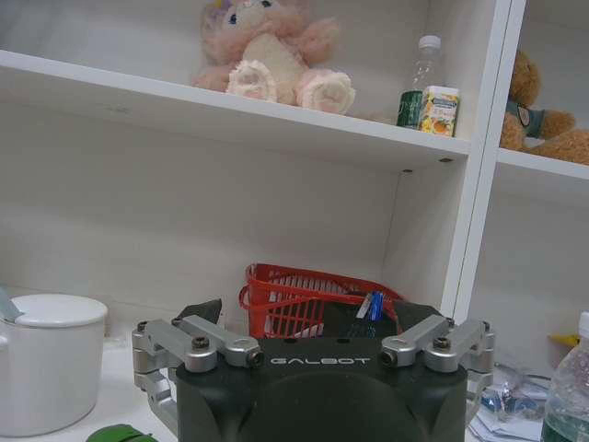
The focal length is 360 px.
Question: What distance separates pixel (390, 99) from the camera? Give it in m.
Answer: 0.684 m

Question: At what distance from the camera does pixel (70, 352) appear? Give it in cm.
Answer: 30.5 cm

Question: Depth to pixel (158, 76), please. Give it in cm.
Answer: 65.2 cm

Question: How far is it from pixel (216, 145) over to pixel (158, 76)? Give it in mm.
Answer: 161 mm

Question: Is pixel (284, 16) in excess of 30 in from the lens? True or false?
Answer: false

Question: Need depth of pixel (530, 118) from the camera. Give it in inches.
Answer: 24.5 in

